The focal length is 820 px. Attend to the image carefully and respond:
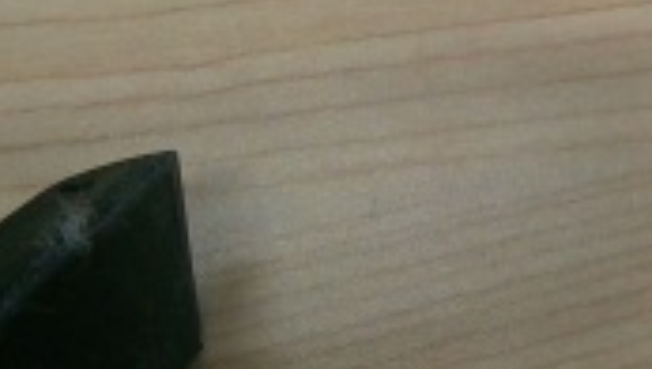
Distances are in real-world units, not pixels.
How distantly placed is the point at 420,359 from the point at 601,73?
45mm

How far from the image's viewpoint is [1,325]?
0.066 m

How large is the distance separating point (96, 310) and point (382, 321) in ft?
0.117

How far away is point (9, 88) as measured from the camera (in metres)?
0.123

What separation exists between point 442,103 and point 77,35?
5.3cm

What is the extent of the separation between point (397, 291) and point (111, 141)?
44 mm

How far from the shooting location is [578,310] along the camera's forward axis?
95 millimetres

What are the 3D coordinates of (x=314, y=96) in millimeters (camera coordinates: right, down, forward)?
(-1, -12, 114)

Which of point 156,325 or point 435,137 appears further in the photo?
point 435,137

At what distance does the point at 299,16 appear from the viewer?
11.9 centimetres

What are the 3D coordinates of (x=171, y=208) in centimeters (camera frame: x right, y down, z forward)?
(-1.4, 0.2, 8.4)

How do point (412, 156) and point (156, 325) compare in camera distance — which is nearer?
point (156, 325)

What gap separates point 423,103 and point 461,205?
0.051 feet

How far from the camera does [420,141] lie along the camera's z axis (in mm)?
108

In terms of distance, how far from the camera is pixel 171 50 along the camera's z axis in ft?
0.396

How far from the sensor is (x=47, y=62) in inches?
4.87

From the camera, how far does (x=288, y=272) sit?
0.104 meters

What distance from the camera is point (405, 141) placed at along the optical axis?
0.108 metres

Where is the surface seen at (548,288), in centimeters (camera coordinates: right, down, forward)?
(2.7, 1.3, 9.6)
